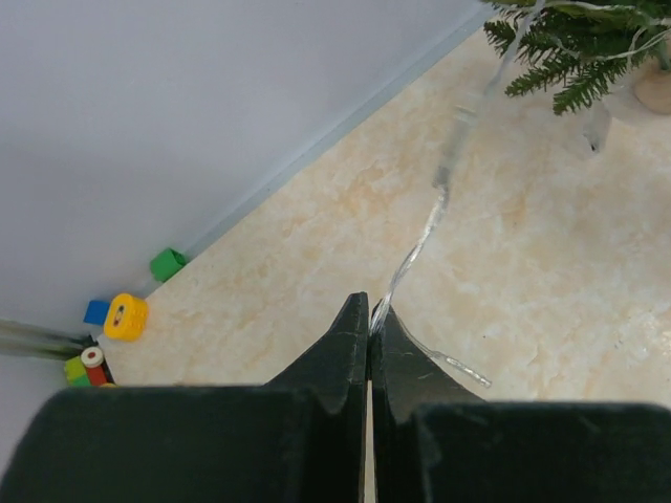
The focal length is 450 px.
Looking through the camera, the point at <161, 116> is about 52.9 cm away.
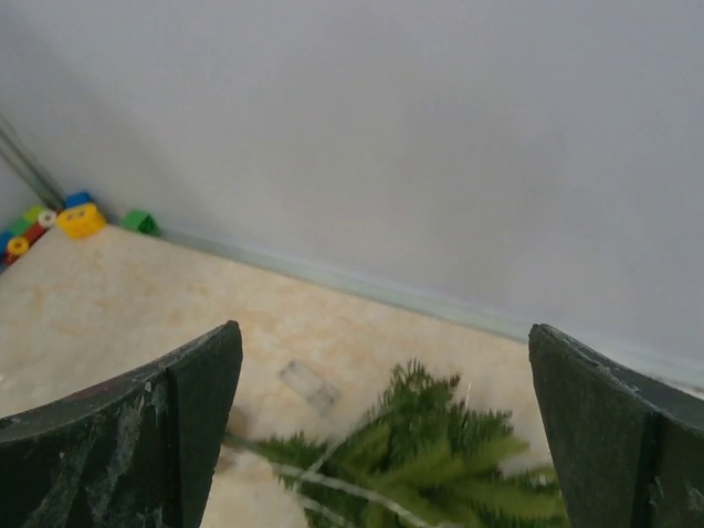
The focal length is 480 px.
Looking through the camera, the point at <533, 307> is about 59.3 cm away.
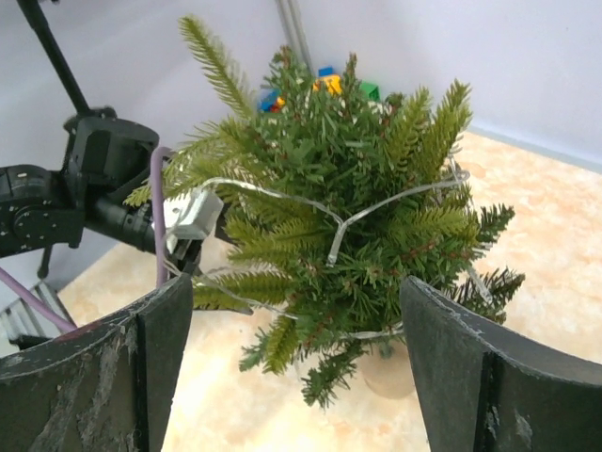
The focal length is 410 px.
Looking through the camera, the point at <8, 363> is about 7.3 cm away.
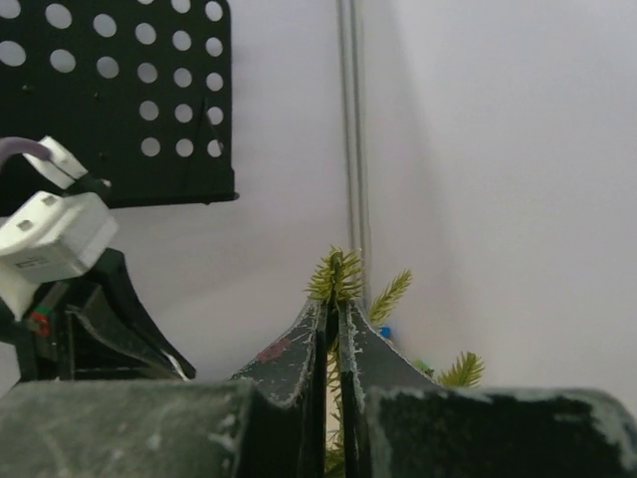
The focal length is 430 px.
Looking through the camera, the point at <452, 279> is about 66.0 cm away.
